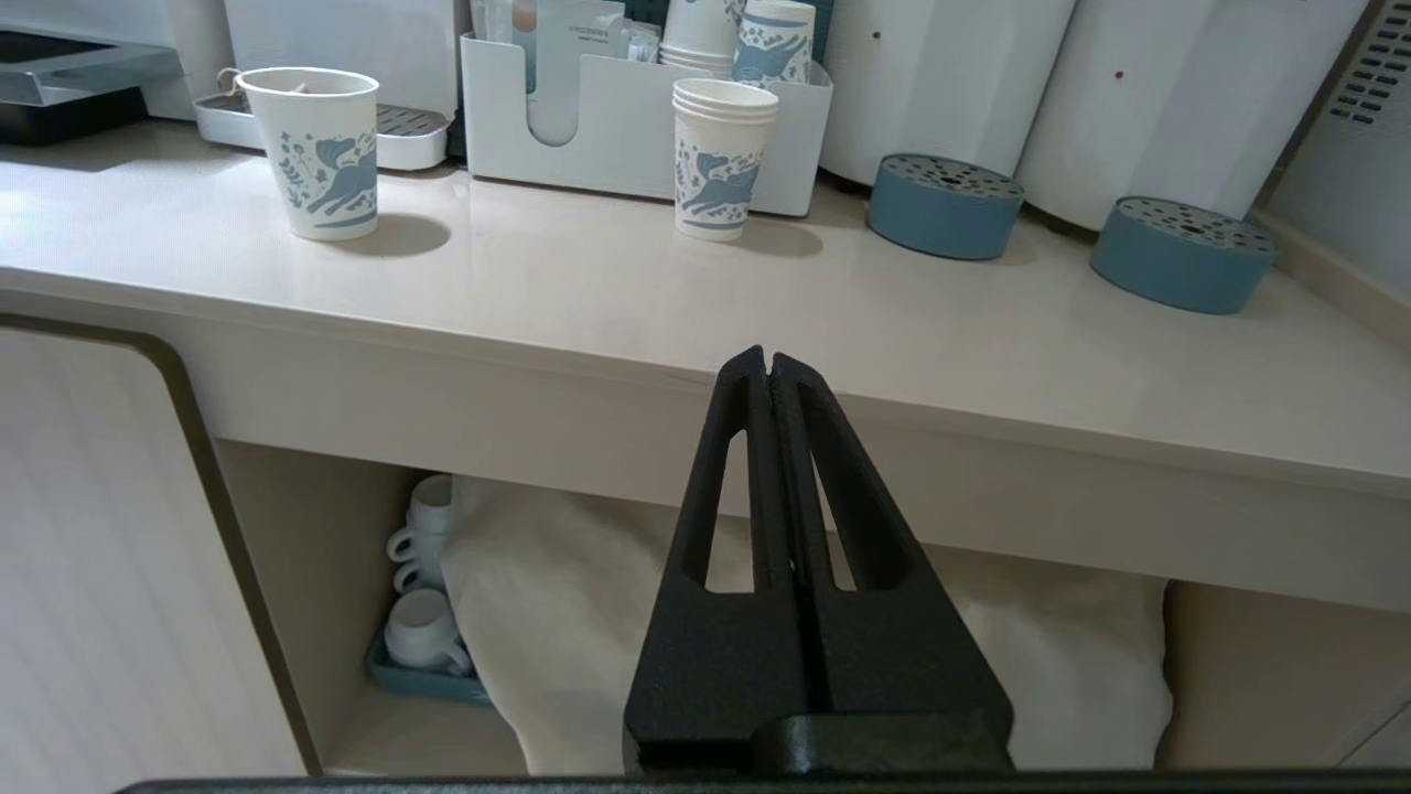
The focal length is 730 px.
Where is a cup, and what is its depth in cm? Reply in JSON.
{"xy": [311, 103], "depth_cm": 39.7}
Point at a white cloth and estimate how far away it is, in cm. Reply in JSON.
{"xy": [556, 555], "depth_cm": 67.6}
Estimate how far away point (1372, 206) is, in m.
0.635
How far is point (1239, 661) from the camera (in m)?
0.627
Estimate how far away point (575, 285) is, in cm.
44.3
